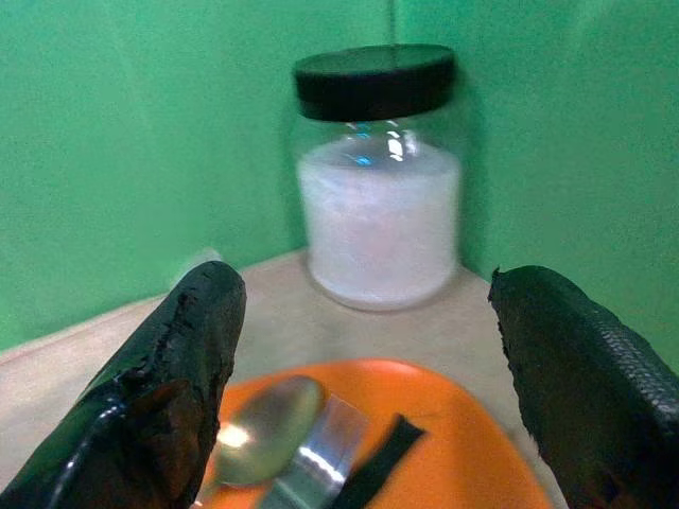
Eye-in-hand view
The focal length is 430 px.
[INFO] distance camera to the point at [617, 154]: 19.3 centimeters.
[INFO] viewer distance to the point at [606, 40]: 18.3 centimeters.
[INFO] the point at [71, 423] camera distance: 5.5 centimeters.
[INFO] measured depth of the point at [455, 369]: 23.8 centimeters.
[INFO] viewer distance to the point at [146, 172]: 28.2 centimeters.
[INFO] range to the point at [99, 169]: 27.0 centimeters.
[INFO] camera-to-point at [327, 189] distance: 25.2 centimeters.
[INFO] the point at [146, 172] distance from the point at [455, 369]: 22.9 centimeters.
